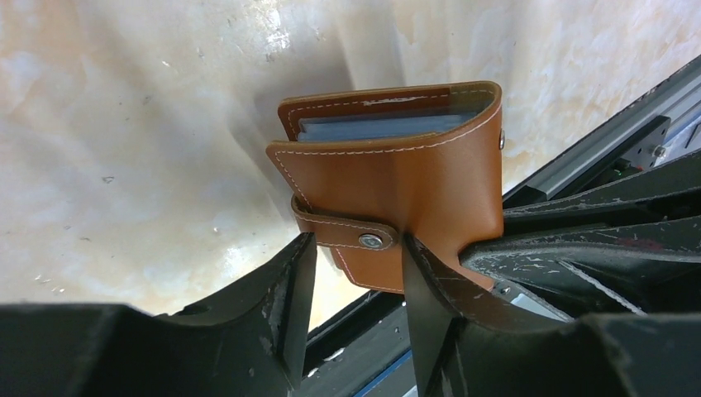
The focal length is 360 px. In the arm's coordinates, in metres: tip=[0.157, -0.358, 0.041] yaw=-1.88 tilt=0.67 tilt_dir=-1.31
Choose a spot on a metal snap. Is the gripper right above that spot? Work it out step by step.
Metal snap: pixel (371, 240)
Spot straight below the gripper: (356, 245)
Error right in the image ≈ 0.000 m
Error up in the image ≈ 0.009 m
Image right, in the arm's axes = (cos(yaw), sin(yaw)) = (cos(-1.88), sin(-1.88)) = (-0.304, -0.953)
Image up, in the arm's axes = (-sin(yaw), cos(yaw)) = (0.953, -0.304)
Move = error right × image right + error up × image up = 0.000 × (-0.304, -0.953) + 0.009 × (0.953, -0.304) = (0.009, -0.003) m
Goal = tip + move = (0.157, -0.358) + (0.009, -0.003) = (0.166, -0.361) m
Length of the move = √(0.009² + (-0.003)²) = 0.009 m
Lined up (within 0.02 m)? 0.009 < 0.02, so yes
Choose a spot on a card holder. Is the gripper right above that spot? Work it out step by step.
Card holder: pixel (390, 174)
Spot straight below the gripper: (356, 245)
Error right in the image ≈ -0.002 m
Error up in the image ≈ 0.042 m
Image right, in the arm's axes = (cos(yaw), sin(yaw)) = (cos(-1.88), sin(-1.88)) = (-0.304, -0.953)
Image up, in the arm's axes = (-sin(yaw), cos(yaw)) = (0.953, -0.304)
Move = error right × image right + error up × image up = -0.002 × (-0.304, -0.953) + 0.042 × (0.953, -0.304) = (0.041, -0.011) m
Goal = tip + move = (0.157, -0.358) + (0.041, -0.011) = (0.198, -0.369) m
Length of the move = √(0.041² + (-0.011)²) = 0.042 m
Lined up (within 0.02 m)? 0.042 ≥ 0.02, so no
